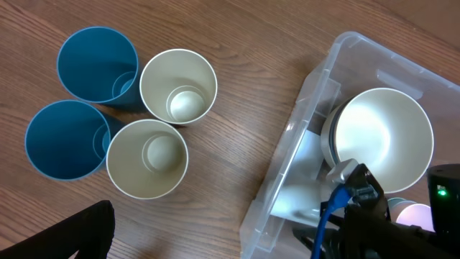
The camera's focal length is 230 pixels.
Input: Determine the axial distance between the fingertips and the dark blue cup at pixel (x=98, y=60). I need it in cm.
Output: 27 centimeters.
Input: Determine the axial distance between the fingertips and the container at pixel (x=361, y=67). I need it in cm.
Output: 33 centimeters.
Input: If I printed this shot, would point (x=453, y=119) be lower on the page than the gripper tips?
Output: No.
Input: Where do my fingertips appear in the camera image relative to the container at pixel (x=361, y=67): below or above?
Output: Below.
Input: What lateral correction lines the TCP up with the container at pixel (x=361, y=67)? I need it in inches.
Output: Right 9 inches.
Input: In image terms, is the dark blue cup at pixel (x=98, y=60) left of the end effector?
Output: Yes.
